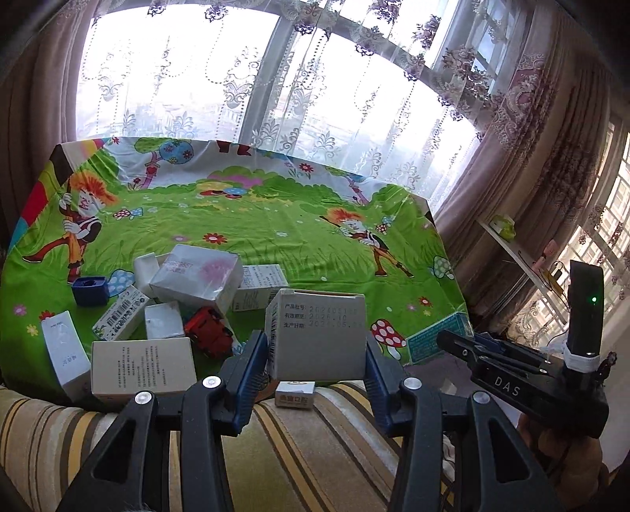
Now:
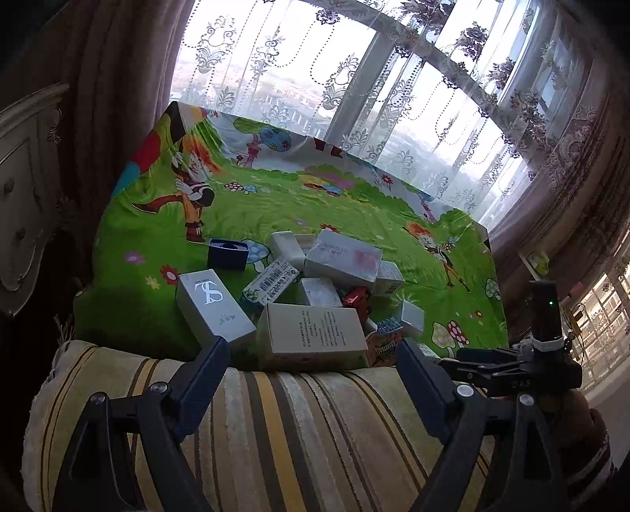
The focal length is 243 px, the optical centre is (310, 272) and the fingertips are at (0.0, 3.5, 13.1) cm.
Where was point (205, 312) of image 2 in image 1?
[53, 355]
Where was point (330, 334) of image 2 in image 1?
[150, 372]
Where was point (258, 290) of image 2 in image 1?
[105, 326]
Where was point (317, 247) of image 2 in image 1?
[164, 267]
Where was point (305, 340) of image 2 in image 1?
[121, 381]
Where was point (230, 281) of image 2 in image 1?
[91, 318]
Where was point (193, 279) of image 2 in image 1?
[50, 324]
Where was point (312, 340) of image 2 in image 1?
[128, 380]
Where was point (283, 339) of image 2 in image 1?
[102, 380]
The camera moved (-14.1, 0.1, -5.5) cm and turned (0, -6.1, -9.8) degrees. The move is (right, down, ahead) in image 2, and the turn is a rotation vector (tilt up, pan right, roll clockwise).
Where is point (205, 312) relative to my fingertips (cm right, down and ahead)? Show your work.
Match in image 1: (53, 355)
Lens distortion: too large to triangulate
Depth by eye: about 19.5 cm
Right of the camera: about -9.1 cm
Down from the camera: about 3.5 cm
From the fingertips = (right, down, depth) - fingertips = (-9.1, 3.5, 19.5) - (0.0, 3.5, 13.1) = (-9.1, 0.0, 6.4) cm
Between the fingers? no
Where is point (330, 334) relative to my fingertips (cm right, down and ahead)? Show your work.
Match in image 1: (150, 372)
Lens distortion: too large to triangulate
Depth by eye: about 21.9 cm
Right of the camera = (x - centre x) * depth / focal length = (330 - 310) * 21.9 / 243 = 1.8 cm
Down from the camera = (y - centre y) * depth / focal length = (334 - 272) * 21.9 / 243 = 5.6 cm
From the fingertips = (right, down, depth) - fingertips = (1.8, 5.6, 21.9) - (0.0, 3.5, 13.1) = (1.8, 2.1, 8.8) cm
Between the fingers? no
